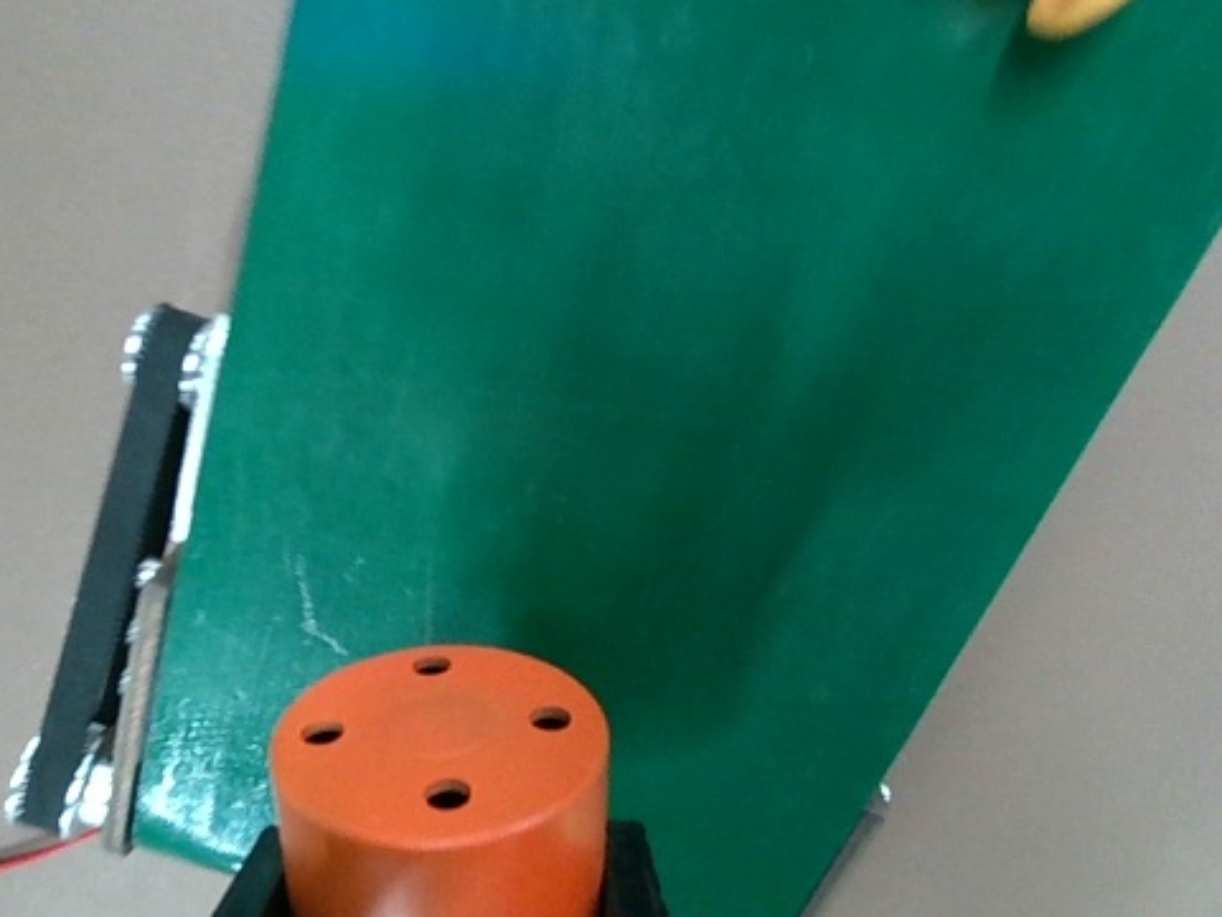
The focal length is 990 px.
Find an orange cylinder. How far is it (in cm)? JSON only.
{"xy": [435, 824], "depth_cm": 11.3}
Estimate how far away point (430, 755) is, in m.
0.125
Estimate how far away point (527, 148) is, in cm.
15.7
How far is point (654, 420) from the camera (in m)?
0.173
